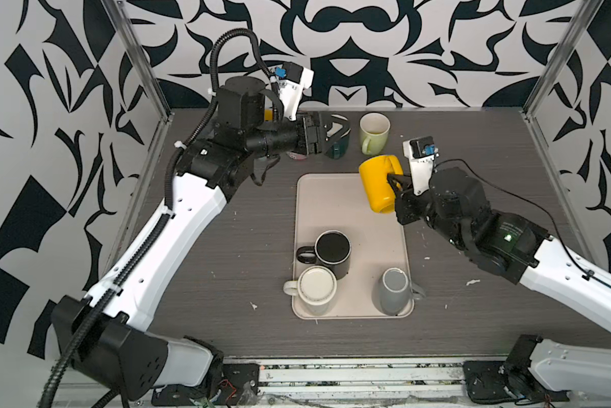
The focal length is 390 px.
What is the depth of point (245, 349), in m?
0.802
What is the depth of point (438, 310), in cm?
84.4
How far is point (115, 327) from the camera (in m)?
0.389
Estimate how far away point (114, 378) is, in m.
0.408
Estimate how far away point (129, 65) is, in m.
1.101
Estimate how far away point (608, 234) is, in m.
0.932
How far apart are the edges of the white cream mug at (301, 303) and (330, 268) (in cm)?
9.0
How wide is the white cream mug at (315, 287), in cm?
8.4
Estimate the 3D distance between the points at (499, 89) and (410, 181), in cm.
74.7
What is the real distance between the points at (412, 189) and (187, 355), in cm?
43.2
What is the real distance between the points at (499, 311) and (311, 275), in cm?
41.4
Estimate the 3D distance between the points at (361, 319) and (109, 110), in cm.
79.9
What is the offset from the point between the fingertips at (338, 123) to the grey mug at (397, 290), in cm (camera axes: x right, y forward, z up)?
11.9, 8.3, -32.8
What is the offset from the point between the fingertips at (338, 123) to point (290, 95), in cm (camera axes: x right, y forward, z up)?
-7.9, -6.3, 4.2
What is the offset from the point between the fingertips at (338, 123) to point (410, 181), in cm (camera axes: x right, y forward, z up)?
11.8, -5.4, -9.9
